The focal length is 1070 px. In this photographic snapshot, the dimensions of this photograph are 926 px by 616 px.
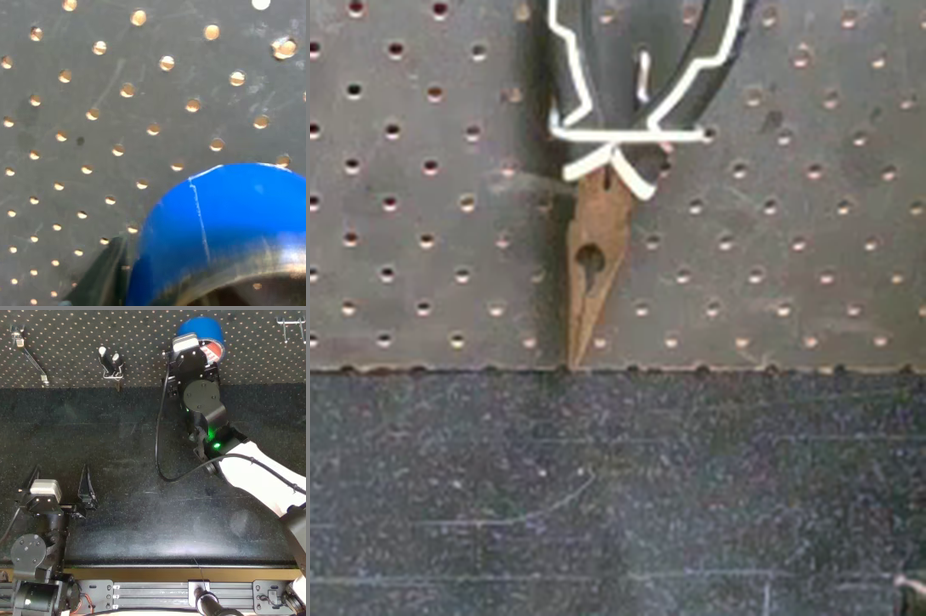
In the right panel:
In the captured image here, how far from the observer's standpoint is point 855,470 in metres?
0.375

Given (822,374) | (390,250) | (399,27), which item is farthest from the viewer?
(822,374)

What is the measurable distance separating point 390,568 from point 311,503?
1.36 inches

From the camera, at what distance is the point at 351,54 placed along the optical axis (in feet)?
1.040

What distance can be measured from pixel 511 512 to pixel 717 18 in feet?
0.520

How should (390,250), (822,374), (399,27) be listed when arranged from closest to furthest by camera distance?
(399,27), (390,250), (822,374)

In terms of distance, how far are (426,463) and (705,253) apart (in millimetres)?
121

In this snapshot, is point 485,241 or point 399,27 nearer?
point 399,27

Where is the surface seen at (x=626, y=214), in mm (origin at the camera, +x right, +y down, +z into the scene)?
(1, -30, 349)

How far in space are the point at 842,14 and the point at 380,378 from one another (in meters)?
0.191

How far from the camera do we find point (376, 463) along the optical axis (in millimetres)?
333

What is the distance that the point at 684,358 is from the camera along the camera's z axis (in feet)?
1.324

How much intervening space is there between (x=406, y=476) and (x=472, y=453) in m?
0.025

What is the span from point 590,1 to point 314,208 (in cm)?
10.9

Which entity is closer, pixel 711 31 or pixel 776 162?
pixel 711 31

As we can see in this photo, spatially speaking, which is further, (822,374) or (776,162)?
(822,374)

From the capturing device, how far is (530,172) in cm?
35.3

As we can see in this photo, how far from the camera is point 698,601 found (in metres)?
0.312

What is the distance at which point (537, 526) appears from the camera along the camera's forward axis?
12.77 inches

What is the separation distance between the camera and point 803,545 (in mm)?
341

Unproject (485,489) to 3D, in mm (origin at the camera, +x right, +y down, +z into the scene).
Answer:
(-42, 56, 332)

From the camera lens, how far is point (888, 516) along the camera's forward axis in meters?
0.359

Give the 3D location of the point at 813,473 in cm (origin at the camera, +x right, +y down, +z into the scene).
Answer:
(5.9, 5.3, 36.9)
